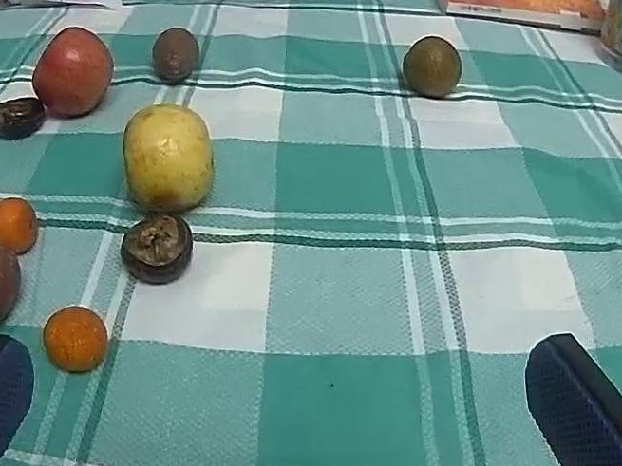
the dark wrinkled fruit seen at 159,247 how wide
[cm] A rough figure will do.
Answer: 4 cm
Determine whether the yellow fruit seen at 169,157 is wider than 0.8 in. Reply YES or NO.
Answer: YES
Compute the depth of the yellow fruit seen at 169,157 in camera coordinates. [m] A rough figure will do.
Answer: 0.32 m
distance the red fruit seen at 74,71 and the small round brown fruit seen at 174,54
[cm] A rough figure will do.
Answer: 9 cm
